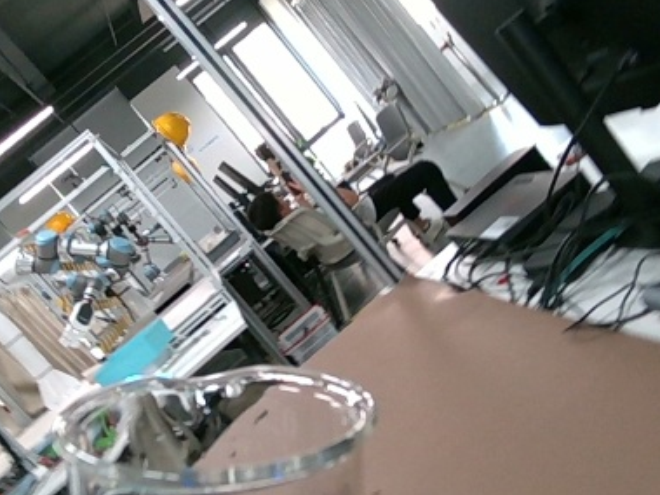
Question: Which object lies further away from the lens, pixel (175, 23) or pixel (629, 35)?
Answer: pixel (175, 23)

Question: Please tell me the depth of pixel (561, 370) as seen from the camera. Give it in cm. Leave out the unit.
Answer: 74.5

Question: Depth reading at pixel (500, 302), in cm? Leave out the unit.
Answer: 100.1

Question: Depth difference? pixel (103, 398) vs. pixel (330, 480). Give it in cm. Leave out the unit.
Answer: 2.2

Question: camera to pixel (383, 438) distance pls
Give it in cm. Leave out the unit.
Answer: 89.0

